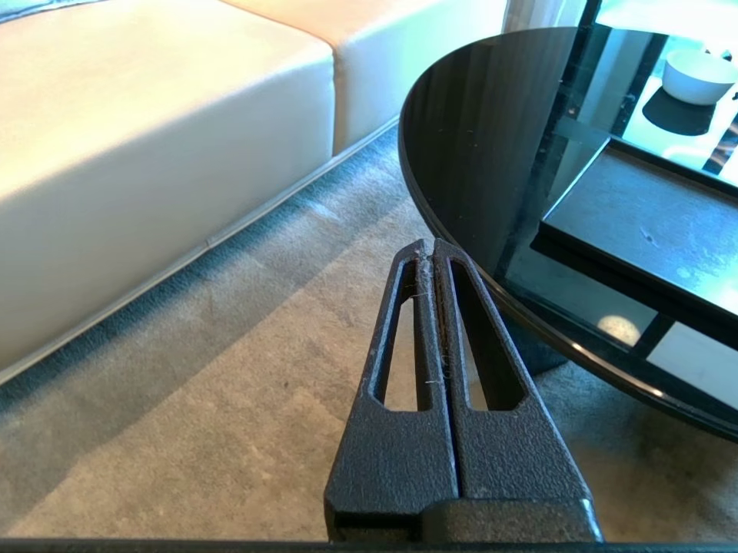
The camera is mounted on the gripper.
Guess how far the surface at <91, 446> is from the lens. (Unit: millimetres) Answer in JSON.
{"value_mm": 844}
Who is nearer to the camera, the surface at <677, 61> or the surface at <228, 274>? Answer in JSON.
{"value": "surface at <677, 61>"}
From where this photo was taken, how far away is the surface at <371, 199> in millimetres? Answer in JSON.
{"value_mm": 1345}
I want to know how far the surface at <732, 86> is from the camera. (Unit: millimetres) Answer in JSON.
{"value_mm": 812}
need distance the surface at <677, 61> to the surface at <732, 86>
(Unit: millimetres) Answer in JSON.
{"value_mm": 96}
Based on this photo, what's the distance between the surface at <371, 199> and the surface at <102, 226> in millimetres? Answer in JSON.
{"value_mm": 716}
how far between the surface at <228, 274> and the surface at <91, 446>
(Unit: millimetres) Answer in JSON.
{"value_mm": 437}
